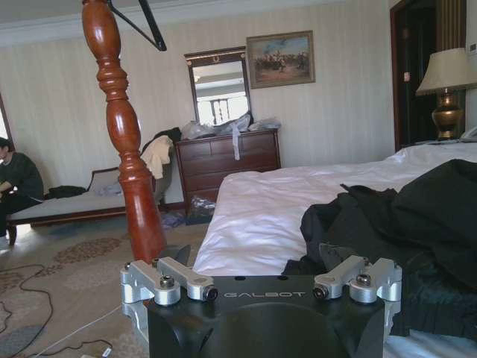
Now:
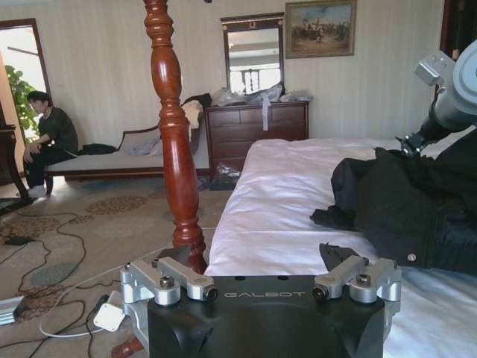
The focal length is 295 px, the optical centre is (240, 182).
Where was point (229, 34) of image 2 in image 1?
[194, 69]
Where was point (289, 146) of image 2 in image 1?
[260, 179]
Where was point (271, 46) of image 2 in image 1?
[237, 76]
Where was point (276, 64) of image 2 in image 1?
[244, 92]
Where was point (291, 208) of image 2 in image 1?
[262, 261]
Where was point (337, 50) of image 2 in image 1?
[300, 78]
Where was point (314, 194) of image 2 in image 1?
[287, 238]
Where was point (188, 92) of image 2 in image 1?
[157, 128]
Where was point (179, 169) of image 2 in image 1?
[144, 224]
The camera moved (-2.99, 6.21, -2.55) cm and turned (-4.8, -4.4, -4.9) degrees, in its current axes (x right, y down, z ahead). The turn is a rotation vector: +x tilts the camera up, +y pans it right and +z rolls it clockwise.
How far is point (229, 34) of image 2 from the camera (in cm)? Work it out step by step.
In image 1: (194, 69)
Lens distortion: small
Without the rotation = (194, 69) rotated by (4.8, 4.4, 4.9) degrees = (227, 38)
Shift in y = 38 − 34 = 4 px, too small to triangulate
Estimated depth ≈ 351.8 cm
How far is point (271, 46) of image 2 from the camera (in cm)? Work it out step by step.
In image 1: (237, 76)
Lens distortion: small
Without the rotation = (237, 76) rotated by (4.8, 4.4, 4.9) degrees = (270, 48)
Shift in y = 48 − 46 = 2 px, too small to triangulate
Estimated depth ≈ 352.2 cm
